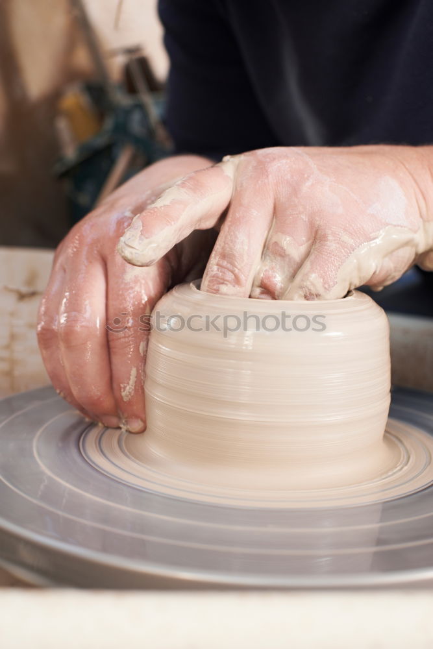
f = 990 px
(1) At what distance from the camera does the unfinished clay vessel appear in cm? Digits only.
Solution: 56
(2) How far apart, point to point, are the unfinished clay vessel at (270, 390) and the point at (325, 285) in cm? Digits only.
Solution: 8
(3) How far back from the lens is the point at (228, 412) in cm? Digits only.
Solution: 57
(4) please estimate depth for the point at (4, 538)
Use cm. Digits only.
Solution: 52
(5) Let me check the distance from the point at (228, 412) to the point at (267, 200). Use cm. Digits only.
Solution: 13
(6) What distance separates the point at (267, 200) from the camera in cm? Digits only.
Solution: 60
